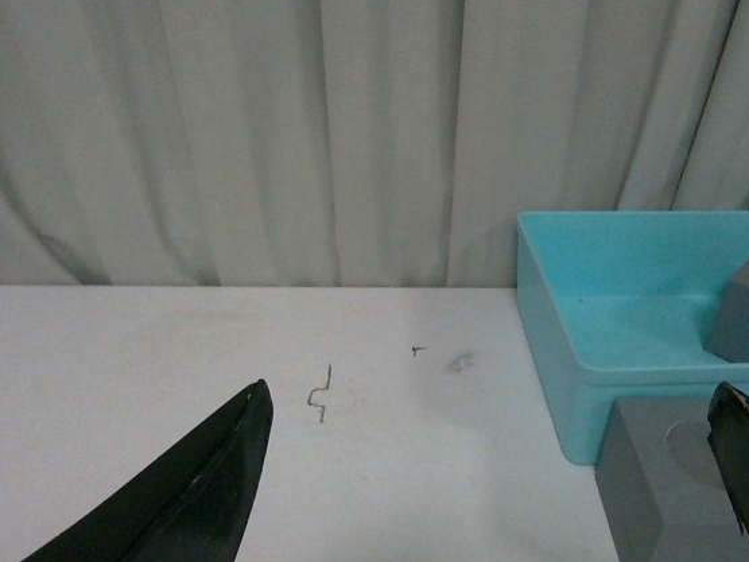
[request] Looking at the gripper, is the round-recess cube at pixel [668, 504] off to its left or its right?
[reply] Right.
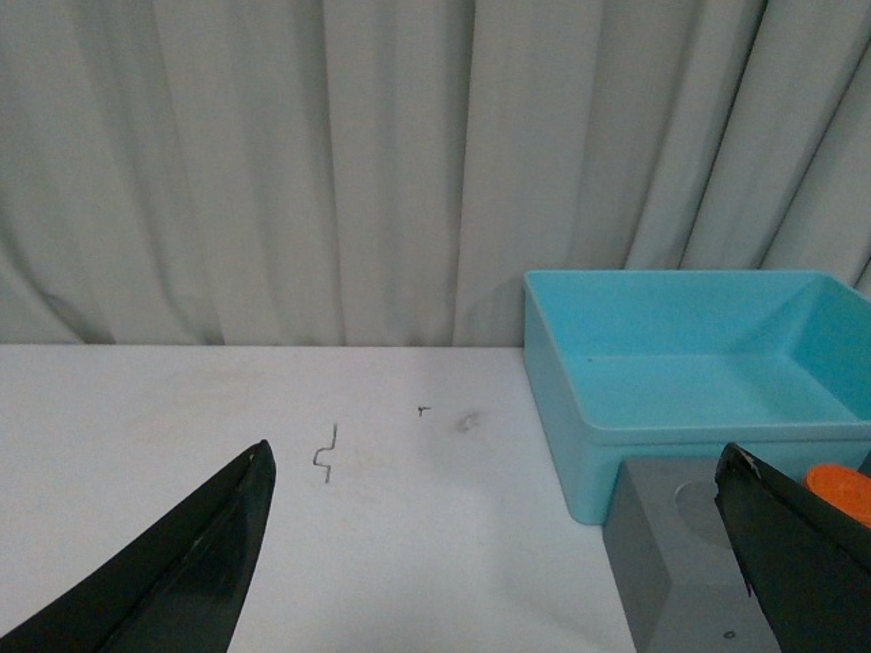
[request] Looking at the gripper, is the round-recess cube at pixel [681, 563] off to its left or its right?
[reply] Right.
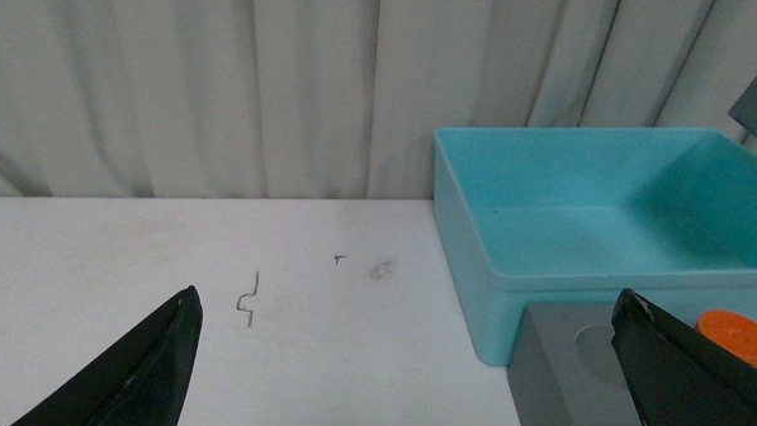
[request] Looking at the gripper, is the orange cylinder off to its left or its right?
[reply] Right.
